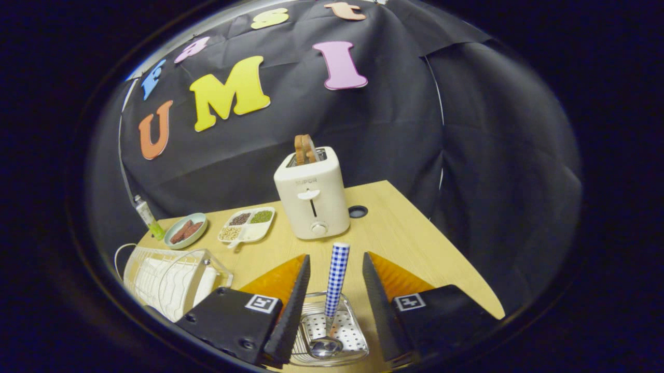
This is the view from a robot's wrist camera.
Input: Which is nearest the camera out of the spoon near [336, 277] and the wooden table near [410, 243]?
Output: the spoon
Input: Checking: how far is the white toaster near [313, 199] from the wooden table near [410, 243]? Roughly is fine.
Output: 20 cm
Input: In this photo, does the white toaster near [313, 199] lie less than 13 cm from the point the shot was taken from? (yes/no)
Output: no
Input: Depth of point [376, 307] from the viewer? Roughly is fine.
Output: 8 cm
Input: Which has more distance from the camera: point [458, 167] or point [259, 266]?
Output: point [458, 167]
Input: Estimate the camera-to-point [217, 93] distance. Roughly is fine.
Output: 40 cm
